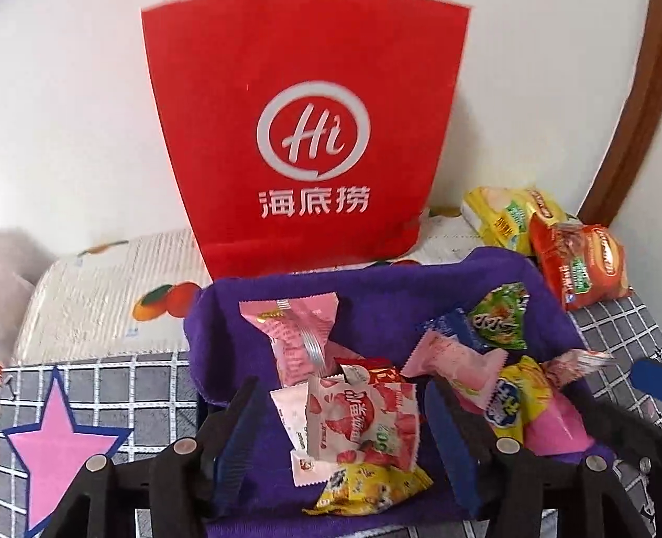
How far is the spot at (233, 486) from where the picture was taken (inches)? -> Estimated at 2.7 in.
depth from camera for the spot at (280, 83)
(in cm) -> Close to 19.3 cm.
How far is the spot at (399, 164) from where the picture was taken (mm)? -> It's roughly 260 mm from the lens.
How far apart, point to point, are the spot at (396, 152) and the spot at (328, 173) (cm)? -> I get 5.9 cm.
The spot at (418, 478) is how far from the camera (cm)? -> The camera is 18.6 cm from the spot at (418, 478).
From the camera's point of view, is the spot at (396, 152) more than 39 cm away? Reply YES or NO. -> NO
